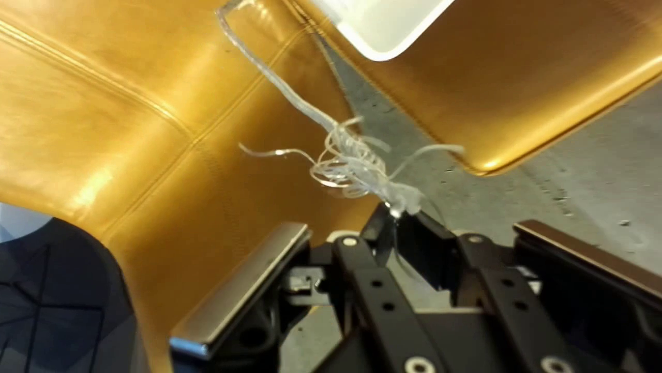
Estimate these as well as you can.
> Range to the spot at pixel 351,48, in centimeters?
42.2 cm
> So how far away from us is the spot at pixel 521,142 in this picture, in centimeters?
31.6 cm
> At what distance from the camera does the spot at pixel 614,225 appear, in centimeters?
35.2 cm
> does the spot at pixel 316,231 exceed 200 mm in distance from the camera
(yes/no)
Yes
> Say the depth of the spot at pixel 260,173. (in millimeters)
441 mm
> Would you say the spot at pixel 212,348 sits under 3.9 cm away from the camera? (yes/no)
No
